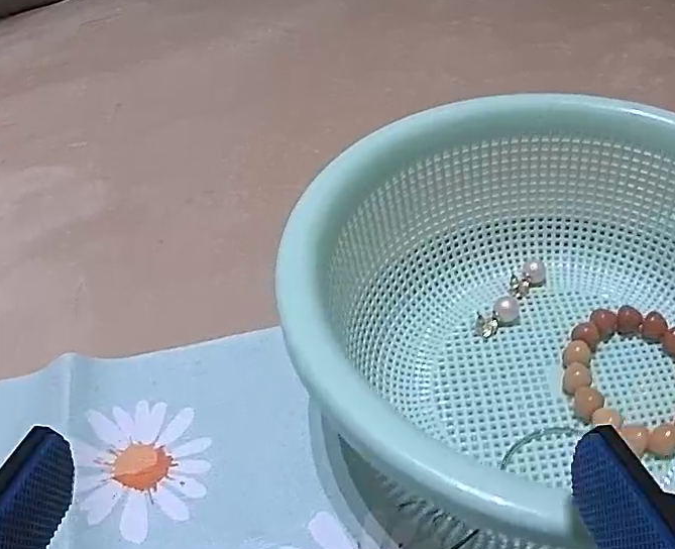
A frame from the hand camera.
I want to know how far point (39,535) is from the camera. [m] 0.094 m
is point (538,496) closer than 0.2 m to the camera Yes
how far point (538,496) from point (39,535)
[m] 0.102 m
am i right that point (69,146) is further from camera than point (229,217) Yes
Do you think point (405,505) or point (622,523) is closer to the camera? Point (622,523)
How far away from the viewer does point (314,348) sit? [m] 0.167 m
